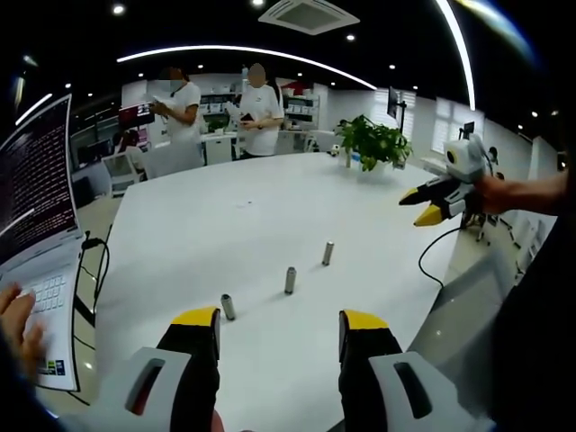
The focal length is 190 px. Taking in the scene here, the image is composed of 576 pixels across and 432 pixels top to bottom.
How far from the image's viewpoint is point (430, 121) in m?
3.558

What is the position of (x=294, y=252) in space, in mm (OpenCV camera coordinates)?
(24, 62, 419)

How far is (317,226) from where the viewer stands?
514mm

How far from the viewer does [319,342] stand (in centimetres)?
24.0

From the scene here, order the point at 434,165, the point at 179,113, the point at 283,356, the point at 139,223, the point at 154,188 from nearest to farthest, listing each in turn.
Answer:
the point at 283,356 → the point at 139,223 → the point at 154,188 → the point at 179,113 → the point at 434,165

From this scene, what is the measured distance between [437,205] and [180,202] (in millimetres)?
730

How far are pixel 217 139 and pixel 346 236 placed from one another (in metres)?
2.840

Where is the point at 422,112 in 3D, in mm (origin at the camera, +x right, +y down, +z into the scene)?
(4002, -3248, 3670)

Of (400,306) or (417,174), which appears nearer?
(400,306)

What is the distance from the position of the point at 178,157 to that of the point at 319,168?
904 millimetres

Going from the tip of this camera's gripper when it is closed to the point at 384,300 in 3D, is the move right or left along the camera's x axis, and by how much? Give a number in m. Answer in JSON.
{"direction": "right", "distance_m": 0.186}

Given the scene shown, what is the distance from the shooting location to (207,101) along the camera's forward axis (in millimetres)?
4312

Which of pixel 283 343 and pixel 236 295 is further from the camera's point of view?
pixel 236 295

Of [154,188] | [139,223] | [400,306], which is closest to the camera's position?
[400,306]

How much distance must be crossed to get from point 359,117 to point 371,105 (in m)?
5.761

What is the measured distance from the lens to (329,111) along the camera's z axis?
6.219m

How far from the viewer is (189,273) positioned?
13.57 inches

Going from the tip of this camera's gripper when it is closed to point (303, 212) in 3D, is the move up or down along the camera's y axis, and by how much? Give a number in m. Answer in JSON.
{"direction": "up", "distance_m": 0.094}

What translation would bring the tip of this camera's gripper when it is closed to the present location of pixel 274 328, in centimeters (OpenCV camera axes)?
(-1.7, 10.1, 14.4)

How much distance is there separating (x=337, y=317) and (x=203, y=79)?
6.415 metres

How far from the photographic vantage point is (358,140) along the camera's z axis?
2.625 ft

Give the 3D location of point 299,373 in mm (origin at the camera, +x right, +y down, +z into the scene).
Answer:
(21, 200, 197)

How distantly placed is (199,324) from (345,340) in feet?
0.233

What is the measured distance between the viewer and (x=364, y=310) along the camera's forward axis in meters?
0.285

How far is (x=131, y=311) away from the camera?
240 mm

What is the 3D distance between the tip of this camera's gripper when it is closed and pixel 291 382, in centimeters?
16.4

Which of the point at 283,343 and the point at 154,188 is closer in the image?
the point at 283,343
